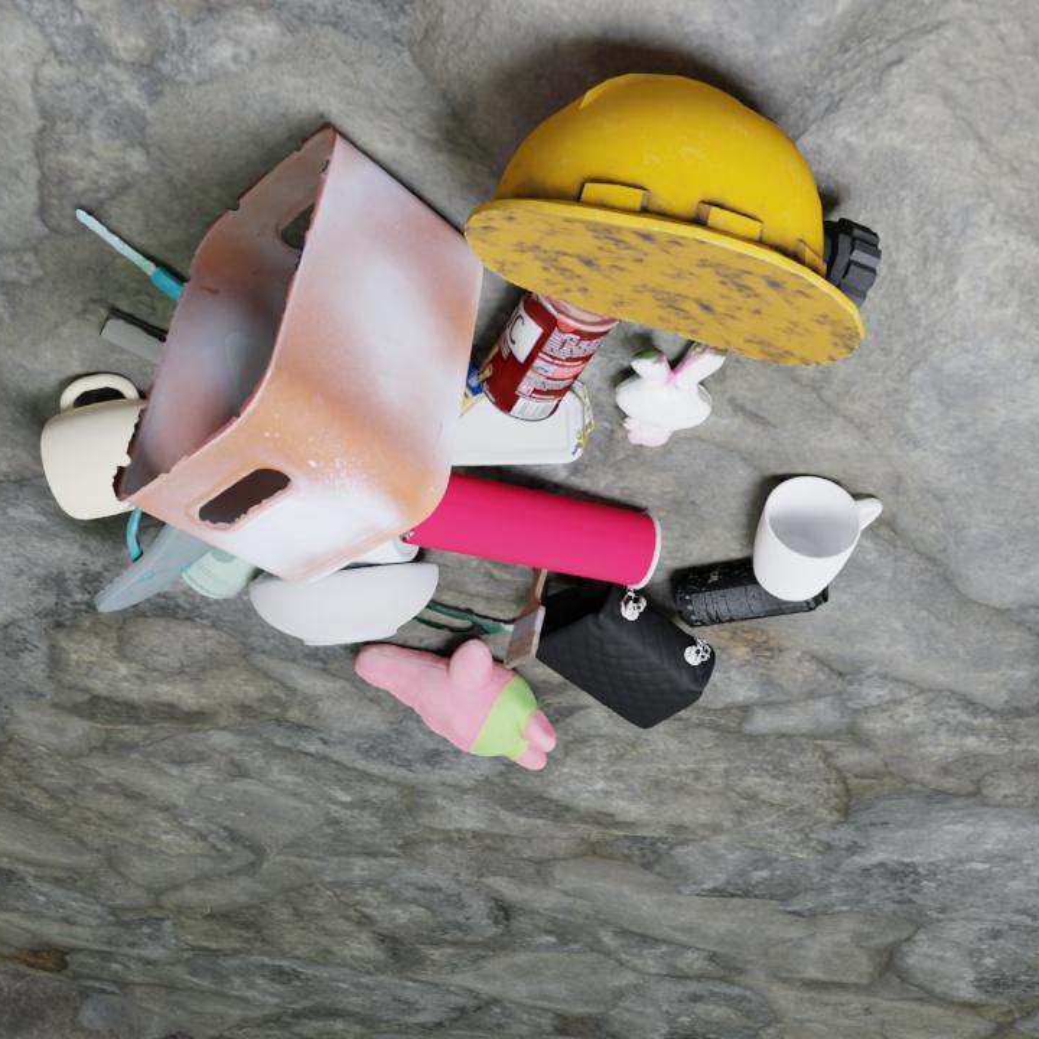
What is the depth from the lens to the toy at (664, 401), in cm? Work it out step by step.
Edge pixels: (615, 396), (710, 396)
True size across the line of sight ~ 7.5 cm
Size in the image = 710 - 615 = 95 px
Focal length ~ 1320 px
Depth = focal length * true size / size in the image = 1320 * 7.5 / 95 = 104.2 cm
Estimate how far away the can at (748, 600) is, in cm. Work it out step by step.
Edge pixels: (676, 611), (829, 590)
True size across the line of sight ~ 14.3 cm
Size in the image = sqrt((829 - 676)**2 + (611 - 590)**2) = 154 px
Depth = focal length * true size / size in the image = 1320 * 14.3 / 154 = 122.6 cm
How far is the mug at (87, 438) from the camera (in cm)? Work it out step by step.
Edge pixels: (101, 373), (77, 519)
True size across the line of sight ~ 12.8 cm
Size in the image = sqrt((101 - 77)**2 + (519 - 373)**2) = 148 px
Depth = focal length * true size / size in the image = 1320 * 12.8 / 148 = 114.2 cm
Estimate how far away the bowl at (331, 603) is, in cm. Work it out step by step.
Edge pixels: (251, 602), (438, 582)
True size across the line of sight ~ 17.6 cm
Size in the image = sqrt((438 - 251)**2 + (602 - 582)**2) = 188 px
Depth = focal length * true size / size in the image = 1320 * 17.6 / 188 = 123.6 cm
